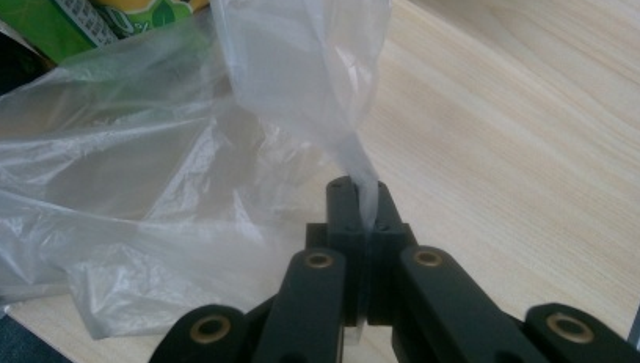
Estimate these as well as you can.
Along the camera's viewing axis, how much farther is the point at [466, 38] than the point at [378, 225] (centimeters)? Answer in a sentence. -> The front-to-back separation from the point at [378, 225] back to the point at [466, 38] is 10.0 cm.
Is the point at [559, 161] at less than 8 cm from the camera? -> nope
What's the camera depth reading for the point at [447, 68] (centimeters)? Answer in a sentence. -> The point at [447, 68] appears at a camera distance of 17.7 cm.
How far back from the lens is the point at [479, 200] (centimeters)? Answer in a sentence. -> The point at [479, 200] appears at a camera distance of 16.2 cm.
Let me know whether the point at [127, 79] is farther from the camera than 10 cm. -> yep
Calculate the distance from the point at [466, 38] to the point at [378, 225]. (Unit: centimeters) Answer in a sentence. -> The segment joining the point at [466, 38] and the point at [378, 225] has a length of 14.8 cm.
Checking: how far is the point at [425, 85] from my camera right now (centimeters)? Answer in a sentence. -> Along the camera's viewing axis, the point at [425, 85] is 17.4 cm out.
